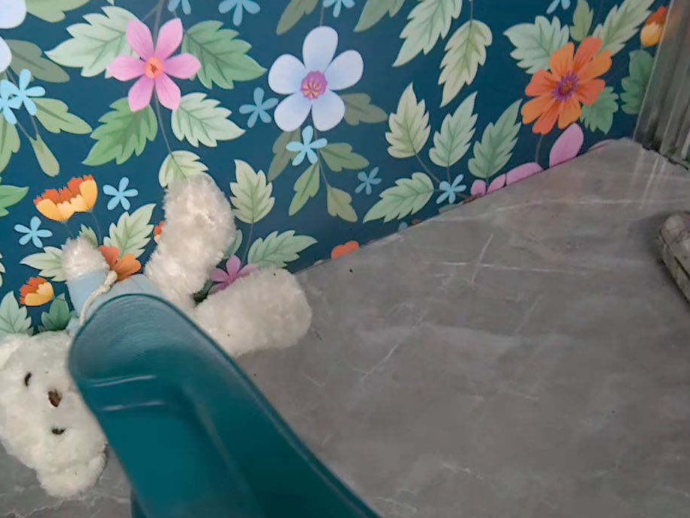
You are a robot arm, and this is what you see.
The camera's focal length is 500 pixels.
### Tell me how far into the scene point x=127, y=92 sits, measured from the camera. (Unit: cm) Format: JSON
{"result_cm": 39.7}

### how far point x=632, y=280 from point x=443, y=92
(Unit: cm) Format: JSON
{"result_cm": 21.7}

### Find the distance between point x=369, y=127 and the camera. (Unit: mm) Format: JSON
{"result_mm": 521}

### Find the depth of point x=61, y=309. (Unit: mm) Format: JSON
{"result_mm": 478}

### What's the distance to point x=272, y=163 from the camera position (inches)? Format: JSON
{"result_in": 19.6}

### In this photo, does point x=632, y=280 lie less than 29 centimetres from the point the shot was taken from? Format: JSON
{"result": false}

